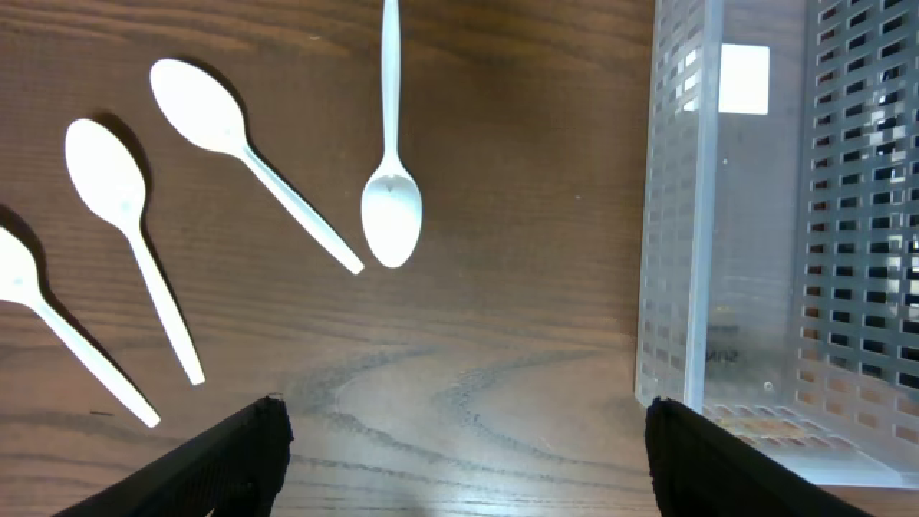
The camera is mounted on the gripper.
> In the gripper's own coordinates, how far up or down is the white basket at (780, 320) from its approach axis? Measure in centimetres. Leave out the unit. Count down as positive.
9.9
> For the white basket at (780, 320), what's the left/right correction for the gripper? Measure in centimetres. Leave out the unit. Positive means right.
21.1
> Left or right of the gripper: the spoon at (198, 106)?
left
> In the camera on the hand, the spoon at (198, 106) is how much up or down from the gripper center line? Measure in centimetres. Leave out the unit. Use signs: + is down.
-3.2
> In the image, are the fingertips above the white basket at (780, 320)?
no
